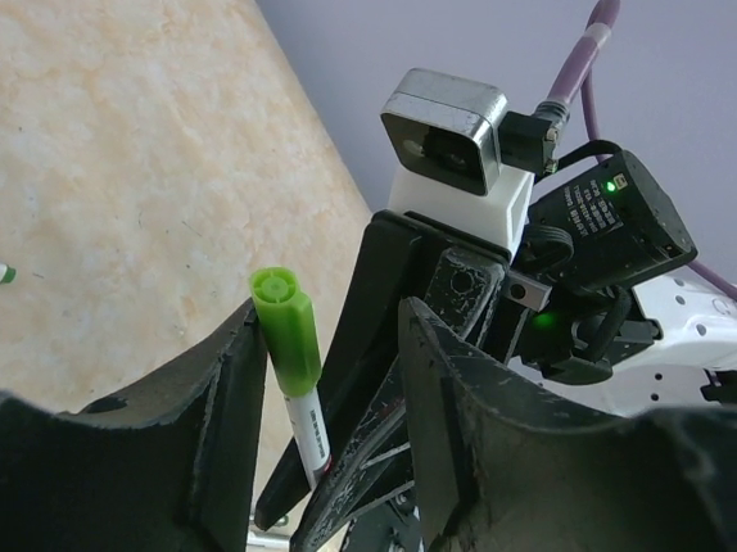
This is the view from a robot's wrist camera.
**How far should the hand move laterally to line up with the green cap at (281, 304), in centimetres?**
left by 1.3 centimetres

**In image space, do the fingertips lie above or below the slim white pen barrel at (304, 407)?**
above

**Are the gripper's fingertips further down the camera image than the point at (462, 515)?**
no

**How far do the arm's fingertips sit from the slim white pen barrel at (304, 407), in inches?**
about 1.2 inches

